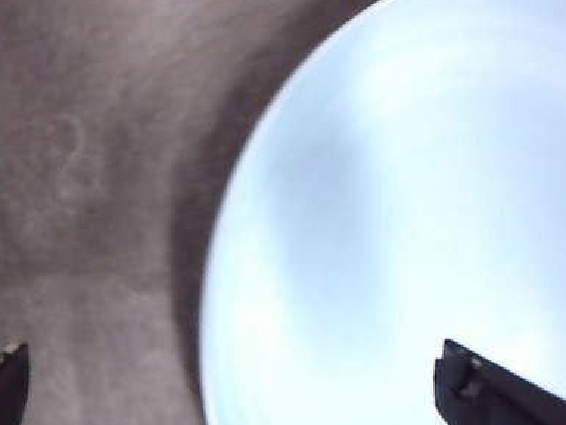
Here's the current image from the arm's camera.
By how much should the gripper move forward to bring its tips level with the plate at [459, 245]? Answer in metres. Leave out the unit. 0.074
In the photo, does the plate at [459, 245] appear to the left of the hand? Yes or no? No.
